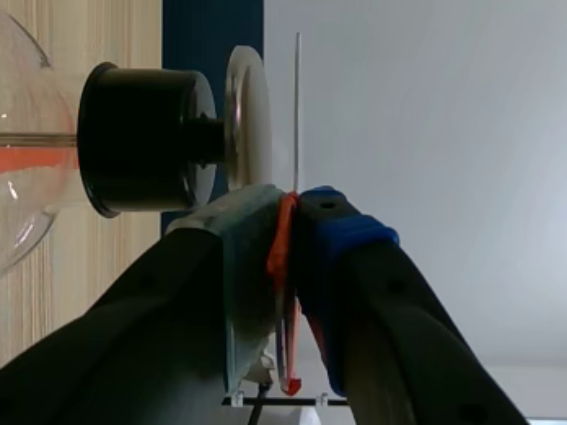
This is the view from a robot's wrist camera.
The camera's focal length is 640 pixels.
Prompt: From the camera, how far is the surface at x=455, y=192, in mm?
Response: The camera is 1586 mm from the surface at x=455, y=192.

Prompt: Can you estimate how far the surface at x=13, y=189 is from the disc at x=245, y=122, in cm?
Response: About 5.8 cm apart.

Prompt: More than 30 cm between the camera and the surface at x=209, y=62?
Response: Yes.

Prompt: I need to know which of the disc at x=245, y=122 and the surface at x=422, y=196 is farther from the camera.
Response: The surface at x=422, y=196 is further.

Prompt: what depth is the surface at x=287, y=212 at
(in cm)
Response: Roughly 12.3 cm from the viewpoint.

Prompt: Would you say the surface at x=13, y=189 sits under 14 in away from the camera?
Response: Yes.

